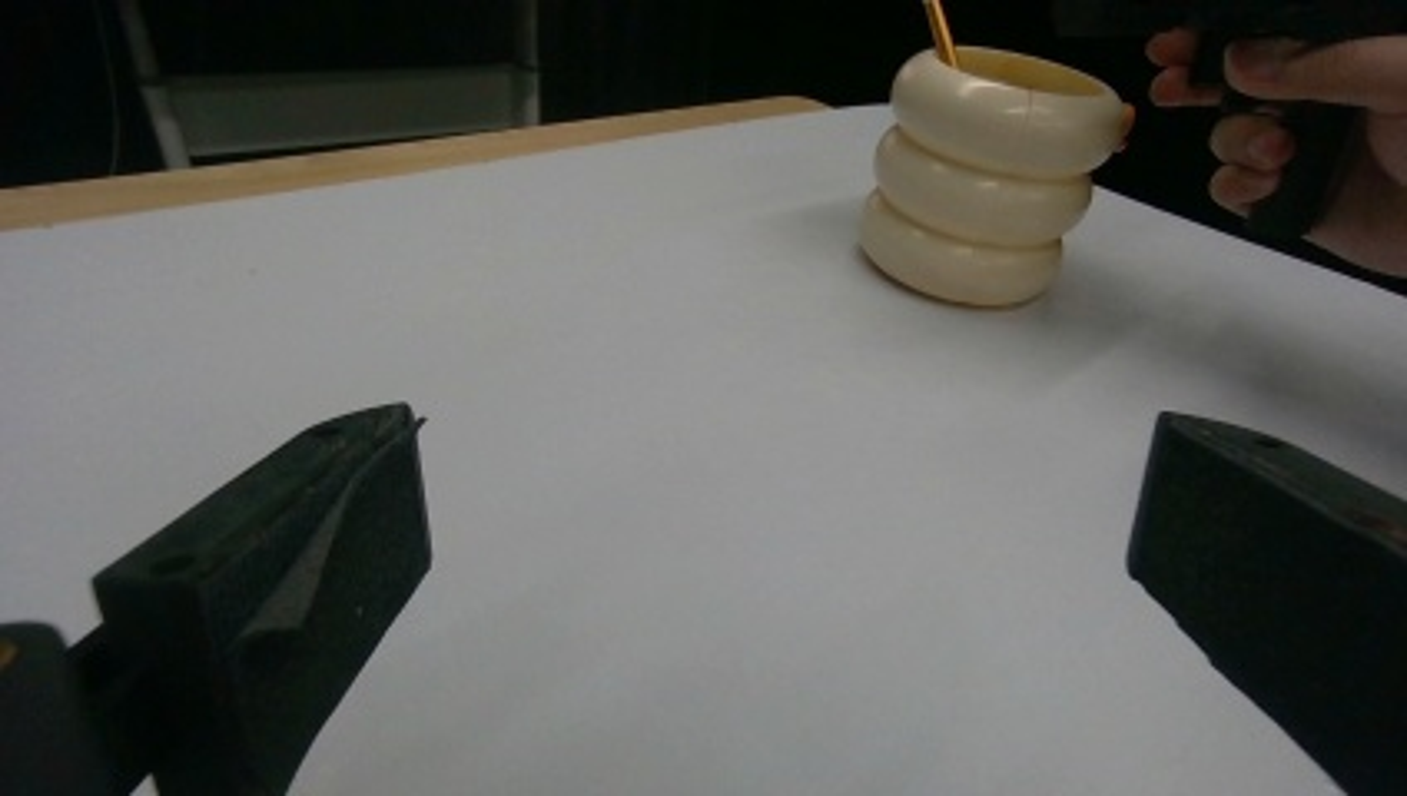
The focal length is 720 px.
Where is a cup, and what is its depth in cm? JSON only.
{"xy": [1000, 140], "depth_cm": 29.2}
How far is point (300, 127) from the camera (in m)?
1.486
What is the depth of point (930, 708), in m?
0.175
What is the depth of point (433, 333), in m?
0.273
